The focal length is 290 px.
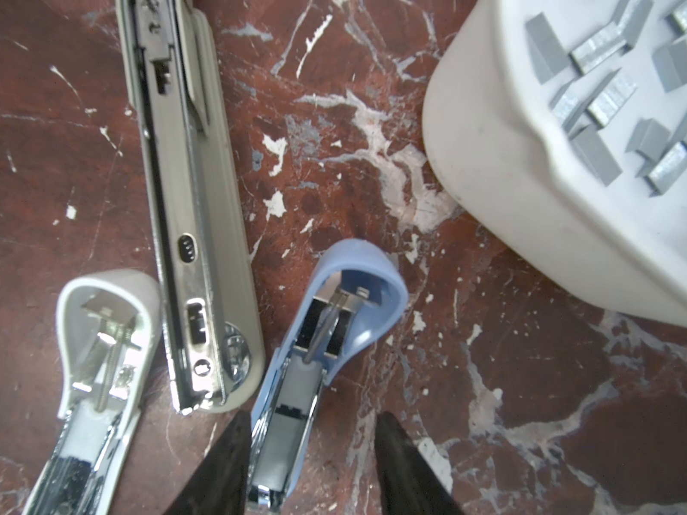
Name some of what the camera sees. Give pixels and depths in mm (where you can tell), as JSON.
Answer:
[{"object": "white tub", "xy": [511, 179], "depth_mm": 101}, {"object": "staples", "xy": [595, 48], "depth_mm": 156}, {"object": "blue stapler", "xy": [367, 332]}]

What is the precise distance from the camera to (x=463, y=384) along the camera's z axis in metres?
0.14

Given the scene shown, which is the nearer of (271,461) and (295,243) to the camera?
(271,461)

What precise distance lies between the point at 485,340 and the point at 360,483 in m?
0.08

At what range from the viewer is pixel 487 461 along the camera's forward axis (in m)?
0.15

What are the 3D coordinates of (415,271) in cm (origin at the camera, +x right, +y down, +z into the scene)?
(3.2, 0.6, 14.0)

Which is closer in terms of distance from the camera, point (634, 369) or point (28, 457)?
point (28, 457)

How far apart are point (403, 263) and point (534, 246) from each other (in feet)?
0.17

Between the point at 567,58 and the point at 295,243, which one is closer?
the point at 295,243

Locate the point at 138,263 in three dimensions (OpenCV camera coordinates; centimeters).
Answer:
(-8.6, 0.2, 11.2)

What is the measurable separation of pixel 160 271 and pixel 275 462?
73mm

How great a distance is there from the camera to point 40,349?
0.10 m

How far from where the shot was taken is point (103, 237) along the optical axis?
0.11m

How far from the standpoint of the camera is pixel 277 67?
128 millimetres

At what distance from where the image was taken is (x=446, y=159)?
0.12 m

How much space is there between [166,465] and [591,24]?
10.83 inches

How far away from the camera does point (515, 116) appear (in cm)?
8.1

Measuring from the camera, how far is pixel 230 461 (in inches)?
2.68
